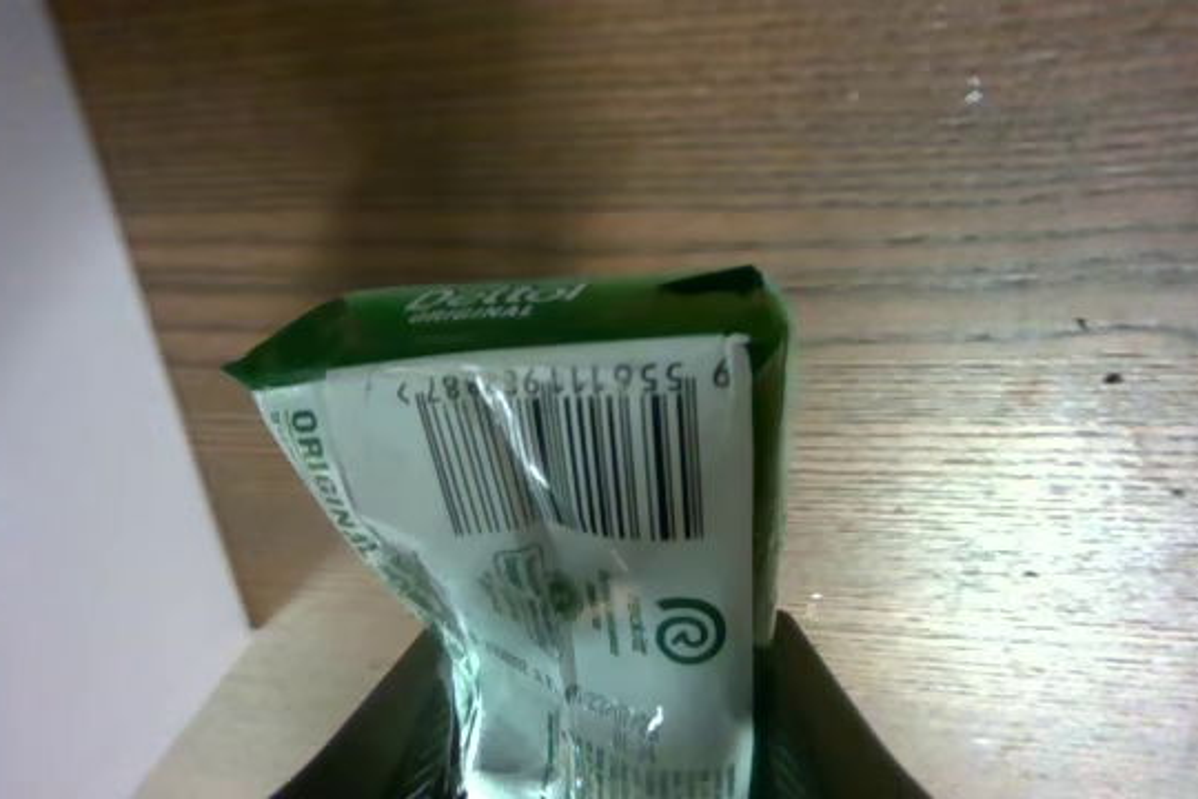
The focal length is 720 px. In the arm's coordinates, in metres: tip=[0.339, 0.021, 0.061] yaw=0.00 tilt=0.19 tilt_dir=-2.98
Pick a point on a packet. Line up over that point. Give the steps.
Packet: at (526, 425)
Where the gripper would land: (566, 661)
Offset right in the image ≈ 0.000 m
Offset up in the image ≈ 0.044 m
Image right, in the arm's axes = (cos(yaw), sin(yaw)) = (cos(0.00), sin(0.00)) = (1.000, 0.000)
Image up, in the arm's axes = (-sin(yaw), cos(yaw)) = (0.000, 1.000)
Move = offset right × image right + offset up × image up = 0.000 × (1.000, 0.000) + 0.044 × (0.000, 1.000) = (0.000, 0.044) m
Target = tip + move = (0.339, 0.021) + (0.000, 0.044) = (0.339, 0.065) m
Length of the move = √(0.000² + 0.044²) = 0.044 m
Lined up before moving (within 0.02 m)? 0.044 ≥ 0.02, so no
